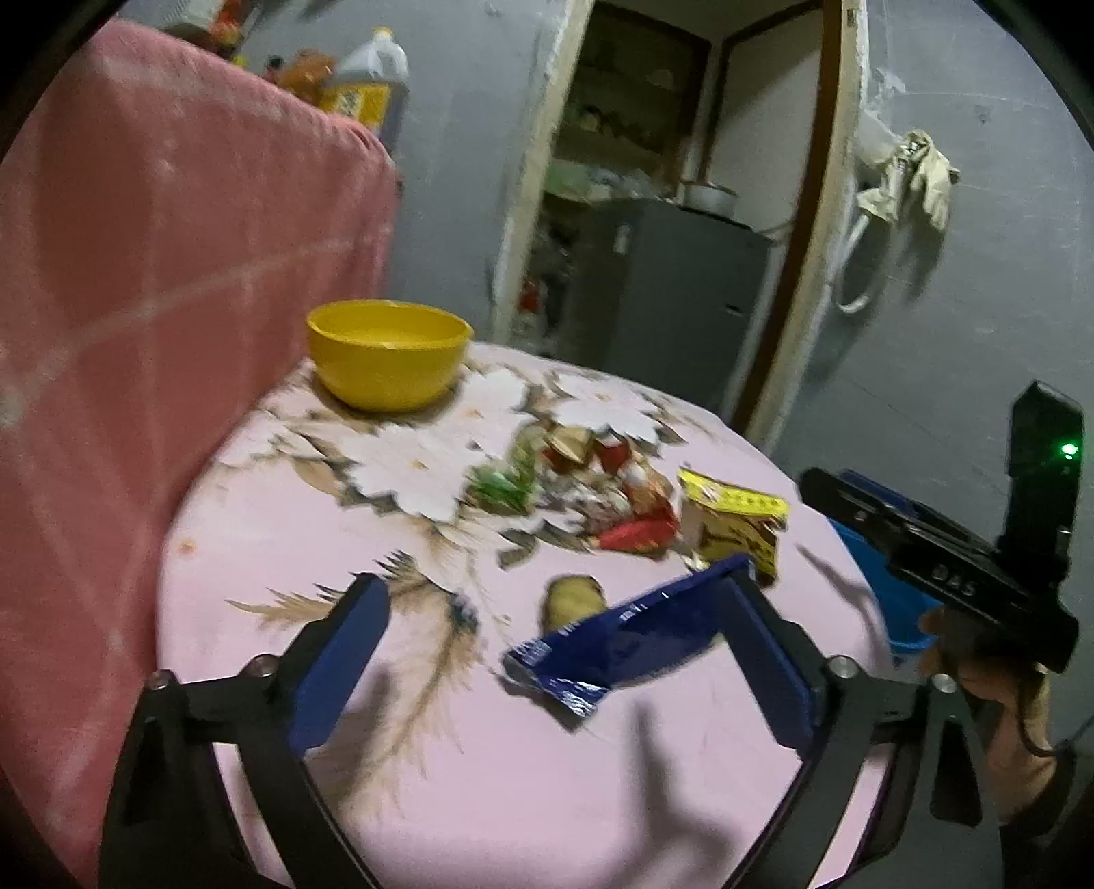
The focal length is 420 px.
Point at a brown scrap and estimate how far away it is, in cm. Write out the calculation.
Position in the image: (575, 599)
Edge pixels: (541, 611), (600, 586)
Size in the image = √((600 − 541)² + (611 − 586)²) = 64 px
Physical size ≈ 2.7 cm
Distance from the camera = focal length × physical size / size in the image = 420 × 2.7 / 64 = 17.7 cm
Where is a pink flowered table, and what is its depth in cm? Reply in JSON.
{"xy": [479, 787], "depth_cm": 10.7}
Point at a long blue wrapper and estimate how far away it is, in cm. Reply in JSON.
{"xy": [616, 640], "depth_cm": 13.6}
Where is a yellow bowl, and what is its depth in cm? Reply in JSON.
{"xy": [390, 363], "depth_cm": 27.0}
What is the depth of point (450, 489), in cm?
24.6
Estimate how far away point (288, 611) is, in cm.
13.5
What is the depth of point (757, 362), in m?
1.00
